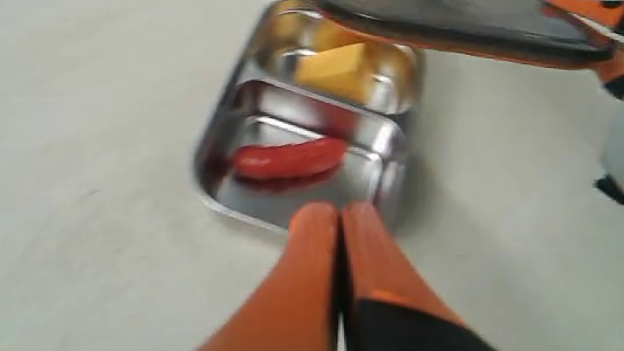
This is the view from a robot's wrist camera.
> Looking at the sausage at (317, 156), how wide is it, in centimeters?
2.7 cm
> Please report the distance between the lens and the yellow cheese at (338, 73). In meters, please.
0.504 m
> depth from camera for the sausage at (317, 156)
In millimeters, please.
469 mm
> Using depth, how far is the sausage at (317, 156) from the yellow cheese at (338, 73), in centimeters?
7.9 cm
